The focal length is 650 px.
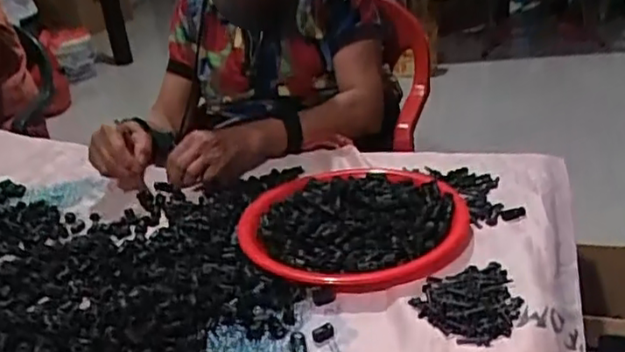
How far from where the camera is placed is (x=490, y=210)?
782 mm

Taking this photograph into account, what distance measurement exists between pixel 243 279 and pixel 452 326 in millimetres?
215

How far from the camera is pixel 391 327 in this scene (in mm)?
606

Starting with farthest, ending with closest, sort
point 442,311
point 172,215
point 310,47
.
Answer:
point 310,47
point 172,215
point 442,311

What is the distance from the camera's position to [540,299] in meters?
0.604

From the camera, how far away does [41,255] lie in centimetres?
79.2

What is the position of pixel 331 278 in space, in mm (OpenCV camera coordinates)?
(19, 103, 650)

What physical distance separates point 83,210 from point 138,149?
11.6 cm

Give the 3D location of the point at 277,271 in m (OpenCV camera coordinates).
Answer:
(-0.037, 0.100, 0.679)

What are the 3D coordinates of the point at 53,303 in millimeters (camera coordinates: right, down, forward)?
(-280, 138, 702)

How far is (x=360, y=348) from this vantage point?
23.09 inches

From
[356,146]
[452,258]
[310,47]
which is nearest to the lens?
[452,258]

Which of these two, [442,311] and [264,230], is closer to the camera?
[442,311]

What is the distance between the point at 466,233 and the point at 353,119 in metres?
0.422

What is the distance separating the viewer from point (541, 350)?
0.548 m

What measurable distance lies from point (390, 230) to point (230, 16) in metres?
0.595

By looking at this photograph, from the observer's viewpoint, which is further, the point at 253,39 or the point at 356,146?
the point at 253,39

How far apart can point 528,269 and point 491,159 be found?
0.298 metres

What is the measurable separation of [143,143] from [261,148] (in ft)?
0.589

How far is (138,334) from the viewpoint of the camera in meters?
0.577

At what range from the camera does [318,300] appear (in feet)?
2.145

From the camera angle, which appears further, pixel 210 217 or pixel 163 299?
pixel 210 217

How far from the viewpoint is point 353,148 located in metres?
0.979
